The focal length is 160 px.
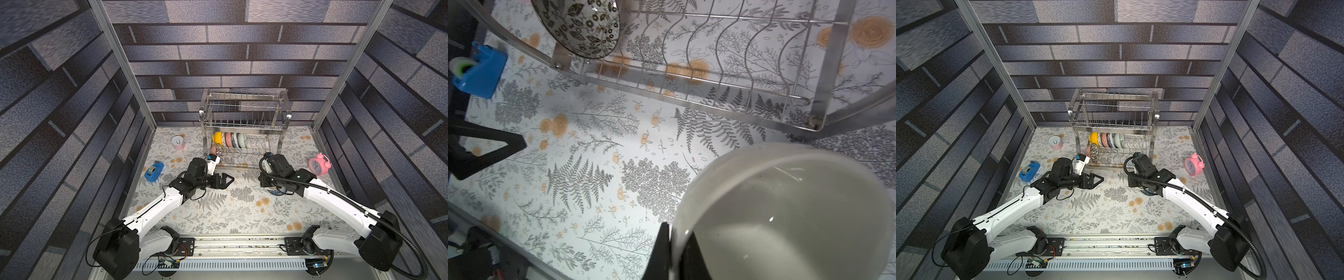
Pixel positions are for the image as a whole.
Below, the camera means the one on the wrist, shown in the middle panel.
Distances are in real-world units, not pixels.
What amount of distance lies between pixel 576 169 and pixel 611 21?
253mm

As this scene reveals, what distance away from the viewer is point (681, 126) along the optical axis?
0.813 feet

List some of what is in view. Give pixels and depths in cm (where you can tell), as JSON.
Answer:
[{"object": "cream bowl", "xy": [788, 206]}, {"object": "dark leaf-patterned bowl", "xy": [579, 26], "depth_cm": 25.5}]

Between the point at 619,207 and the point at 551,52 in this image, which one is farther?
the point at 551,52

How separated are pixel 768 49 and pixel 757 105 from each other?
0.08 m

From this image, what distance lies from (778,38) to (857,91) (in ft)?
0.37

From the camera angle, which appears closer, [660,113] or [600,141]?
[660,113]

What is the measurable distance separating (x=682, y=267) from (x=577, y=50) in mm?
288

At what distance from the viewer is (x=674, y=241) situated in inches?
2.87

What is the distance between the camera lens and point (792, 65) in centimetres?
21.2

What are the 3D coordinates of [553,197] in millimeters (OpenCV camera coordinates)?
(-240, 104, 311)

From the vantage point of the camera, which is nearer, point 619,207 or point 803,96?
point 803,96

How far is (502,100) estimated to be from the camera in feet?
1.27

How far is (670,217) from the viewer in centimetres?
23.9

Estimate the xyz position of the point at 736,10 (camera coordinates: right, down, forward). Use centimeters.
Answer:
(9.6, -18.8, 24.1)

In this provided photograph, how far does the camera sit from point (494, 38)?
0.42 m

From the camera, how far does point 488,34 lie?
0.43 metres

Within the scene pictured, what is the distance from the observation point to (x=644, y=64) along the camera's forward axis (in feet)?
0.92
